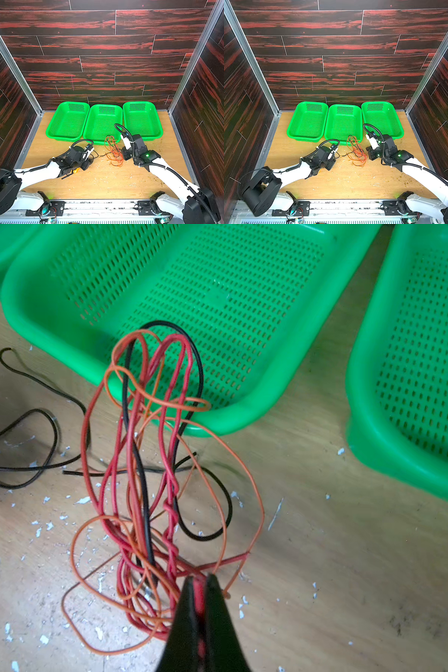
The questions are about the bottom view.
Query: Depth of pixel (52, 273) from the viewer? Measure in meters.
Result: Roughly 0.23 meters from the viewpoint.
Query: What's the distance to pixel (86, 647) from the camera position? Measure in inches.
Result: Estimated at 8 inches.
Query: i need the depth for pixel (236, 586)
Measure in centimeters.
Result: Estimated at 22 centimeters.
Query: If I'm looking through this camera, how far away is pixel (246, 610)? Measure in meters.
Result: That's 0.22 meters.
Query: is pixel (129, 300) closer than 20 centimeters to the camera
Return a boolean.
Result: False
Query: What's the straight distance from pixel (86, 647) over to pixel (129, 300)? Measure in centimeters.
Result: I'd say 36 centimeters.
